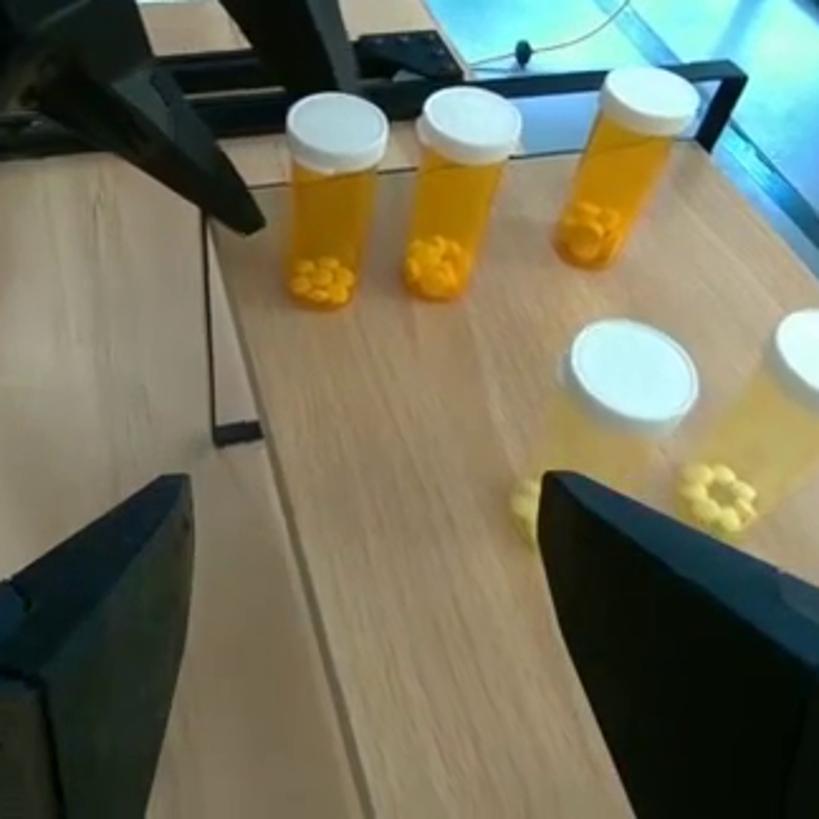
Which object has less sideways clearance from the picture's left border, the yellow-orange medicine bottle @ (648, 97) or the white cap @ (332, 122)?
the white cap
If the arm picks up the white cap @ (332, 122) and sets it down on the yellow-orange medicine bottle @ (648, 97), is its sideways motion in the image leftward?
no
